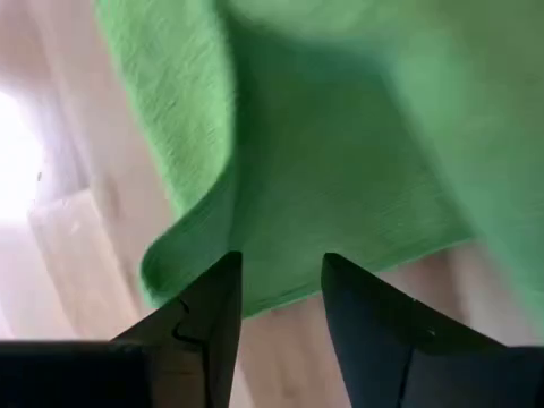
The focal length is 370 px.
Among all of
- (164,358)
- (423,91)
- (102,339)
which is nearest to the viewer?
(164,358)

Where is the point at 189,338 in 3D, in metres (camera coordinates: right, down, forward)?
(-0.013, 0.022, 0.059)

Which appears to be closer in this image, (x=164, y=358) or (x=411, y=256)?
(x=164, y=358)

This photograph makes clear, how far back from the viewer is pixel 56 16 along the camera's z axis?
0.133m

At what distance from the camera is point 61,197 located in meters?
0.152

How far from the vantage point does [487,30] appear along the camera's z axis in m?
0.092

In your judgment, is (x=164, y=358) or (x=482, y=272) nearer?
(x=164, y=358)

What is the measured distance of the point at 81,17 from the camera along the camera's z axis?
0.426 feet

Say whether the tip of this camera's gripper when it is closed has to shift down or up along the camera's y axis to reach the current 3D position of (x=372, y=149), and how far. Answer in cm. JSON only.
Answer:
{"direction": "up", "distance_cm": 3.7}

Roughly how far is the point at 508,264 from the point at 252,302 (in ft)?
0.264

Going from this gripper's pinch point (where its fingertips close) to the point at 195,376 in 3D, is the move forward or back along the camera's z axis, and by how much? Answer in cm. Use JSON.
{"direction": "back", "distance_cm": 6.2}

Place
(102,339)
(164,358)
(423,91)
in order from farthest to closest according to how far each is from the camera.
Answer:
(102,339)
(423,91)
(164,358)

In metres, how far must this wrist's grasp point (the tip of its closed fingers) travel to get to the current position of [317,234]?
0.019

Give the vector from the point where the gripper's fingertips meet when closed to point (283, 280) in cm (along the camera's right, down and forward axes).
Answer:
(-0.1, 0.7, 1.9)

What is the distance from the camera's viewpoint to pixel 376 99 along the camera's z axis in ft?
0.365

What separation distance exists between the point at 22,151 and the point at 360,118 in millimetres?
141

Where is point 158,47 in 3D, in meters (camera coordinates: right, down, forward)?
(-0.039, -0.054, 0.125)

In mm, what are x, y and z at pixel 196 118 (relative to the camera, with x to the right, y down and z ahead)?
(-26, -30, 127)

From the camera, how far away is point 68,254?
15.7cm

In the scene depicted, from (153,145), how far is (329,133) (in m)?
0.064

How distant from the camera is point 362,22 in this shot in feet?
0.327

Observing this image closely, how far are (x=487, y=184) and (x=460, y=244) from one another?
0.019 m

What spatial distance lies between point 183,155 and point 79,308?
9.2 cm

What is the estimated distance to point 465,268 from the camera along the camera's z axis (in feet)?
0.364

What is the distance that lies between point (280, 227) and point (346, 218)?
2.2cm

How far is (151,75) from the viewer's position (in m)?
0.128
